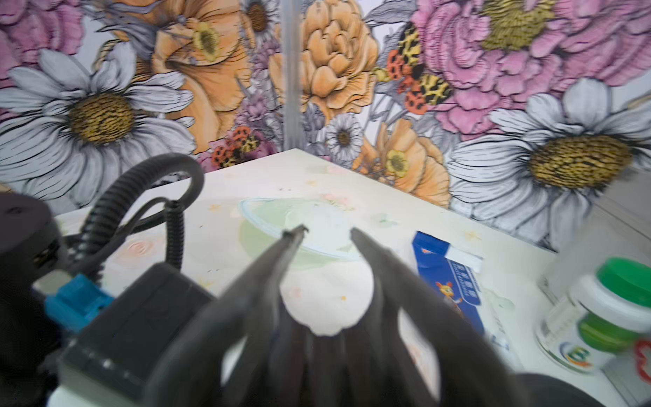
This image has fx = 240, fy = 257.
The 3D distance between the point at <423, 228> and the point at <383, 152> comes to 228 mm.
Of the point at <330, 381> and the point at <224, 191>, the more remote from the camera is the point at <224, 191>.
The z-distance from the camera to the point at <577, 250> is 283 mm.
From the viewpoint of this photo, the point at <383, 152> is 583 mm away.
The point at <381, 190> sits 533 mm from the camera.
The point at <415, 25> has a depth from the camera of 458 mm.
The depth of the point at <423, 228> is 423 mm.
